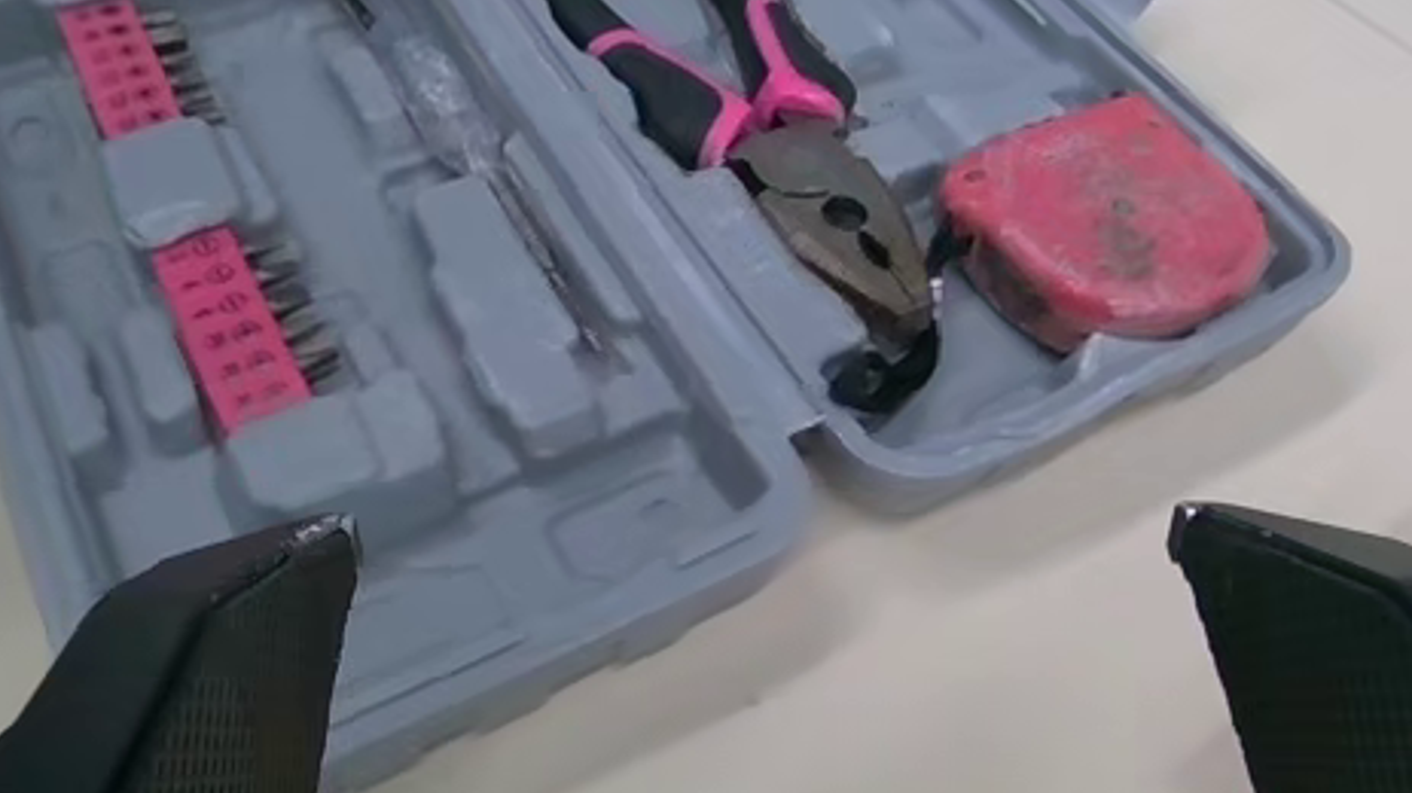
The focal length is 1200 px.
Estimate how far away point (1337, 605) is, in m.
0.08
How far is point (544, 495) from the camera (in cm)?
21.2
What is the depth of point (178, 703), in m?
0.07
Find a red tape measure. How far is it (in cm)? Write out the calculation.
Position in the image: (1102, 221)
Edges: (973, 279), (1236, 180)
Apparent span = sqrt((1236 - 973)**2 + (279 - 180)**2) = 281 px
Actual span ~ 5.9 cm
Distance = focal length * actual span / apparent span = 1200 * 5.9 / 281 = 25.2 cm
